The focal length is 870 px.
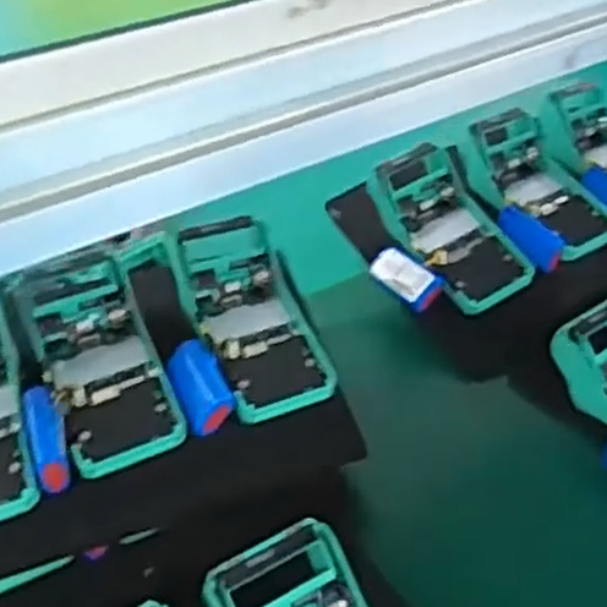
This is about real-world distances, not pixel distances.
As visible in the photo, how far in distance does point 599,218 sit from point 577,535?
13.29 inches

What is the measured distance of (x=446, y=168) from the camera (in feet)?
2.641

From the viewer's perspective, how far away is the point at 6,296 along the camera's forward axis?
0.662m

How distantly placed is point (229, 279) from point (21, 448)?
193 millimetres

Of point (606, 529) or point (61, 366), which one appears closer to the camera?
point (606, 529)

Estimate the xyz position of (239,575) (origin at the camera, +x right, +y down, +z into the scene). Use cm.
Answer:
(-3.4, 15.1, 49.5)

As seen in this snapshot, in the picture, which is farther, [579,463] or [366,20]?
[579,463]

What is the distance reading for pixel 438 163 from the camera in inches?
32.19

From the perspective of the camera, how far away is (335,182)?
856 mm

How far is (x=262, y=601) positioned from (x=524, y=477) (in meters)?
0.245

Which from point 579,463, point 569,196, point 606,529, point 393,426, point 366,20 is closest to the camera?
point 366,20

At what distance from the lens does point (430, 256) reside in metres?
0.783

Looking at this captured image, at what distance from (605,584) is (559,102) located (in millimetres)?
503

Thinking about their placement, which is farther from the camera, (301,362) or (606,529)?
(301,362)

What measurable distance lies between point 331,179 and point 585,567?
44.8 cm

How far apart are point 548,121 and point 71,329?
495 millimetres

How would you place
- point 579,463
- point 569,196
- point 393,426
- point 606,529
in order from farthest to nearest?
point 569,196 → point 393,426 → point 579,463 → point 606,529

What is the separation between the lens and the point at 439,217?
0.820 metres

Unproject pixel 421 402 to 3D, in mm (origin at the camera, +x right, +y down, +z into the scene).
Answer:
(100, 83, 727)

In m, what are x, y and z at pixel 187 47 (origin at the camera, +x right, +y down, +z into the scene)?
(-0.034, -0.077, 0.264)

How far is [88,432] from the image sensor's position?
2.036 ft

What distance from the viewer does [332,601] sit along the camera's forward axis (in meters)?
0.513

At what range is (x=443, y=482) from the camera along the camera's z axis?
655 mm
